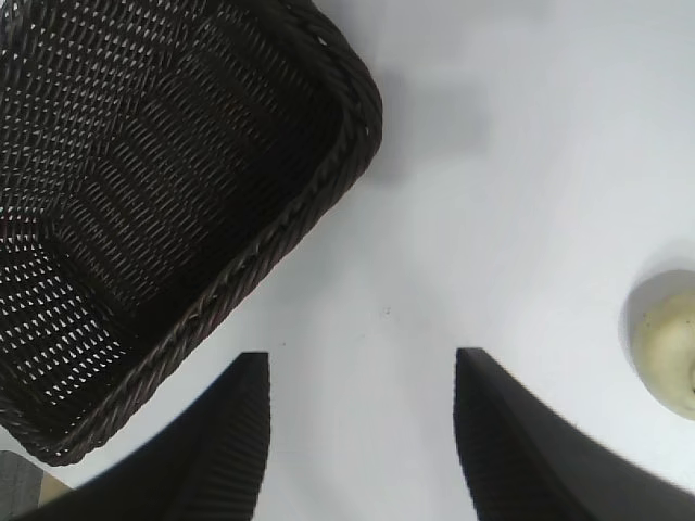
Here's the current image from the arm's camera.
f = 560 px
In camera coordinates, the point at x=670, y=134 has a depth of 27 cm.
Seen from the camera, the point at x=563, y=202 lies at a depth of 29 cm.
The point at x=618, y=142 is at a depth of 28 cm.
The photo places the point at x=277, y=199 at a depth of 33 cm.
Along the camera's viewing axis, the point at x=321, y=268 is 33 cm out.
